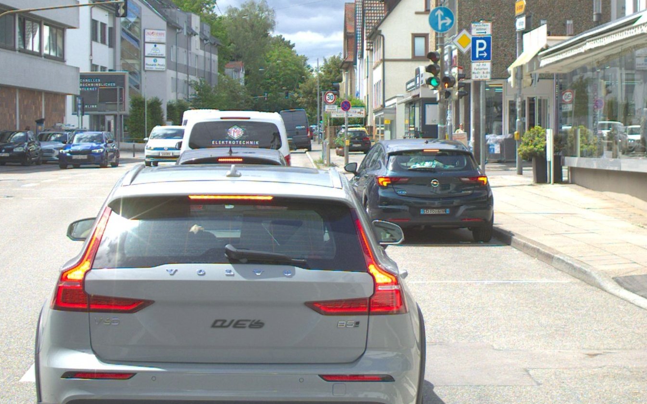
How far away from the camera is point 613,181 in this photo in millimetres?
32738

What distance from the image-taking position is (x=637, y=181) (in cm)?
2996

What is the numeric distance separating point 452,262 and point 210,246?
37.8 feet

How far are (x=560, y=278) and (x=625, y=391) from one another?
785 centimetres

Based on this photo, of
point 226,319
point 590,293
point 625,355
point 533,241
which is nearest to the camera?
point 226,319

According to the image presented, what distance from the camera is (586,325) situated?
1447 cm

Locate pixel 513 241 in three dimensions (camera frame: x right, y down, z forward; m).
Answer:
(2.72, 0.57, 23.74)

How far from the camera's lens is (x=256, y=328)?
7.22 m

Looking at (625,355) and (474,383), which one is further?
(625,355)

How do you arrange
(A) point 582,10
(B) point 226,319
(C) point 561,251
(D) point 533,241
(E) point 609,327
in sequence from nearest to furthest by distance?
(B) point 226,319 → (E) point 609,327 → (C) point 561,251 → (D) point 533,241 → (A) point 582,10

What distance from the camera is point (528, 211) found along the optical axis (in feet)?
93.8

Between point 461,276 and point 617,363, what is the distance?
22.0ft

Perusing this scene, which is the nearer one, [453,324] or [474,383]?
[474,383]

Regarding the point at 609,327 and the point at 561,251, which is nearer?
the point at 609,327

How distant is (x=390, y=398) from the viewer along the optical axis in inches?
285

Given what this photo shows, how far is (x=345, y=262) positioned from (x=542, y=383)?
4298 millimetres

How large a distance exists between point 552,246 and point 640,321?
6748 millimetres

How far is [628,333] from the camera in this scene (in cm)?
1401

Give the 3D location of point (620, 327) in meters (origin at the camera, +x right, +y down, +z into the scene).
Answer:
(2.56, 1.08, 14.34)

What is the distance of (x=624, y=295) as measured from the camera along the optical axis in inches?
665

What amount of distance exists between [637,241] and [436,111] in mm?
50480

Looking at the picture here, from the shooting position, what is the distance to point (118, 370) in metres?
7.19

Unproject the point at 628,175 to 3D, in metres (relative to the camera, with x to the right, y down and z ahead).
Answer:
(5.67, -0.49, 30.88)
